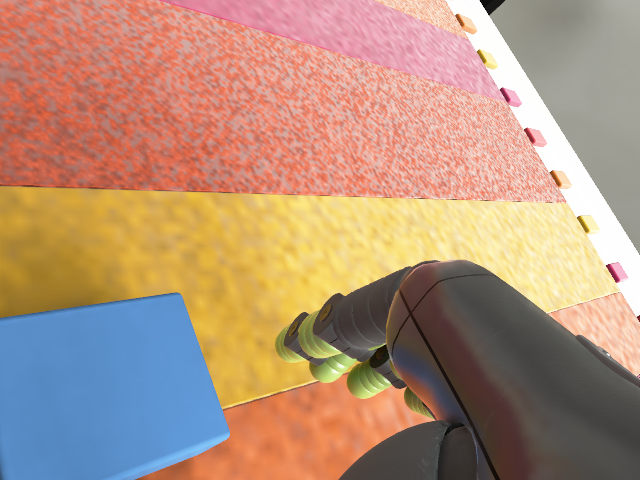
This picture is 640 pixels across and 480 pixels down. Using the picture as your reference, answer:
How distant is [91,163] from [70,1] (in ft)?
0.321

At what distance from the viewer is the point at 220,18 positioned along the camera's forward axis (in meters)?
0.354

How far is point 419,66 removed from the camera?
516mm

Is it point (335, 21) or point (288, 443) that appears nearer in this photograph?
point (288, 443)

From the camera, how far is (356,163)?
366mm

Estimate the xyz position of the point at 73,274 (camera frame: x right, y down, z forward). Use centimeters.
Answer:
(-9.0, 1.3, 20.8)

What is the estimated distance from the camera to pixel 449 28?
62.5 cm

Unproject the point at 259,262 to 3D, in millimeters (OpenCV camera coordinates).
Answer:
(-29, 11, 269)

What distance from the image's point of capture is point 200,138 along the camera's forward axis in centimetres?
28.7

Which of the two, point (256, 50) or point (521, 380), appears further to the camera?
point (256, 50)

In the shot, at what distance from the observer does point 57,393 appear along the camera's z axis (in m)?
0.154

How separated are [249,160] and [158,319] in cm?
13.6

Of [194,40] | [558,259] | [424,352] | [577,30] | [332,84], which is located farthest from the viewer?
[577,30]

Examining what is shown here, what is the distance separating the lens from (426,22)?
588 millimetres

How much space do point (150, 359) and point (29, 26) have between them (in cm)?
17.2

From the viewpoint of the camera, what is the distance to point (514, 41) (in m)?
2.236

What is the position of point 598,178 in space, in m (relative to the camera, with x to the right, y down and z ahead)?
(0.996, -0.220, 2.032)

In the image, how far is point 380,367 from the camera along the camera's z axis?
21.2cm

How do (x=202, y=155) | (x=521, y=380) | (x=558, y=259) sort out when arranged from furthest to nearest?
(x=558, y=259) > (x=202, y=155) > (x=521, y=380)

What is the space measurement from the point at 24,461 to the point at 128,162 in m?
0.141

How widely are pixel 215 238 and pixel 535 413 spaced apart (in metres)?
0.194

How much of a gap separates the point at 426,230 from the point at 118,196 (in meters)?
0.210

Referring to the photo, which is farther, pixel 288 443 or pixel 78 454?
pixel 288 443
